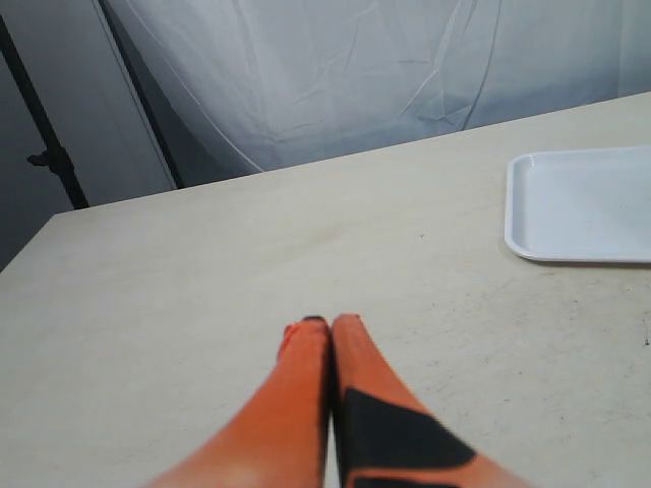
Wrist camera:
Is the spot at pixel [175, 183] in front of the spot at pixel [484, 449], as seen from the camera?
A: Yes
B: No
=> B
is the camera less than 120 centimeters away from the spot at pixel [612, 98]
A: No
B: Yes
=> B
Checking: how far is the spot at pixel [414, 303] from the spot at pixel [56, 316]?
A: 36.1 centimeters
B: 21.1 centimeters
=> A
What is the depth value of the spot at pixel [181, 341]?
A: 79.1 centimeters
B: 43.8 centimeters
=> B
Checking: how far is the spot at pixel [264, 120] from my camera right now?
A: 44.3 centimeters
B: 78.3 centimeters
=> B
